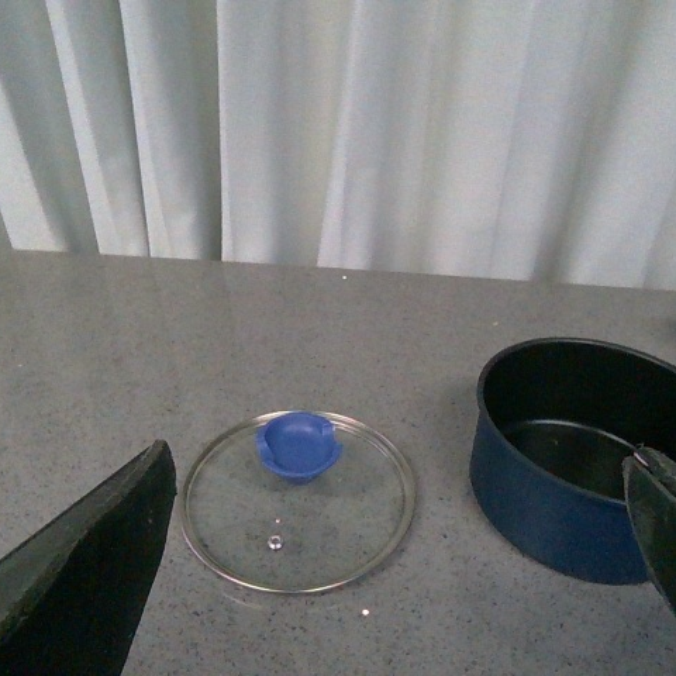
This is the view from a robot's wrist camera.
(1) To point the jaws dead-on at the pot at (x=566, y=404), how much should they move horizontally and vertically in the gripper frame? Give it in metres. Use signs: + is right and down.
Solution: (0.177, 0.205)
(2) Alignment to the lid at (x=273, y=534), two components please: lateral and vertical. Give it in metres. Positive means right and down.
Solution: (-0.055, 0.230)
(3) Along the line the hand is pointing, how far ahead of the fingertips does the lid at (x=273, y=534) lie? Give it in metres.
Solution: 0.187
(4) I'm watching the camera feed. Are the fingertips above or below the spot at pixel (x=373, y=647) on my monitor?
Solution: above
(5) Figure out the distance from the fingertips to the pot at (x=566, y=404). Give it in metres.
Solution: 0.405
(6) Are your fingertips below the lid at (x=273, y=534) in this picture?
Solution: no
